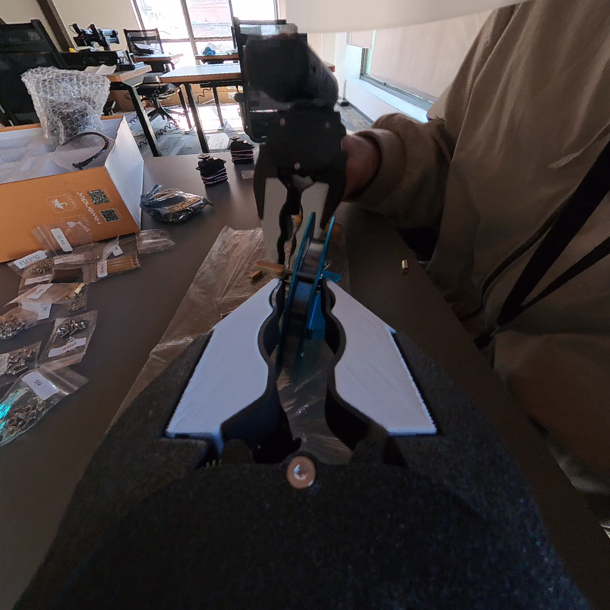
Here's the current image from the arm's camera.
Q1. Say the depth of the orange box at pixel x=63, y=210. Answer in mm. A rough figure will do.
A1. 314

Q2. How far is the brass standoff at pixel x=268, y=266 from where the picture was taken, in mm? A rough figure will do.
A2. 215

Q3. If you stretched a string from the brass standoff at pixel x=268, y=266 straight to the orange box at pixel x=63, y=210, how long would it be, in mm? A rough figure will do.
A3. 294

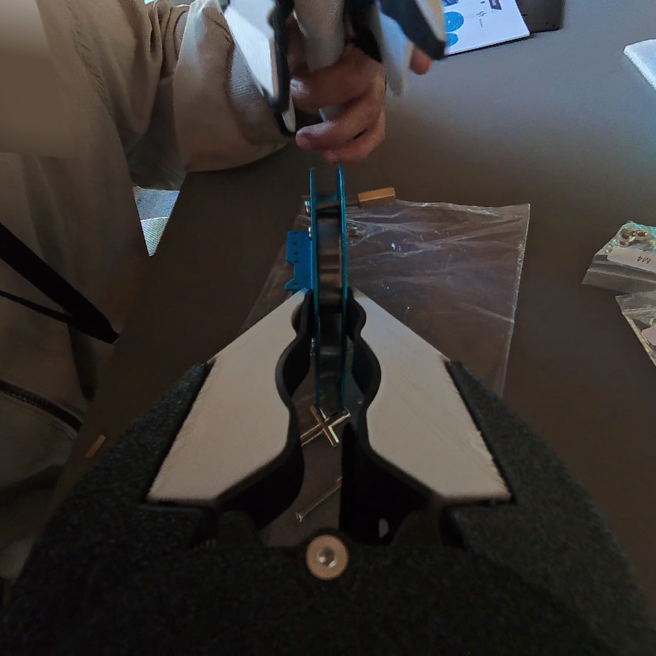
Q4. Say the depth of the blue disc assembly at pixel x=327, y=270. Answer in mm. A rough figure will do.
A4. 131

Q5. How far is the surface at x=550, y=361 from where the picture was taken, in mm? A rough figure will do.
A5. 198

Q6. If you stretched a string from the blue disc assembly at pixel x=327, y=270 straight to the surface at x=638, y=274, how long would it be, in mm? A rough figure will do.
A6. 195

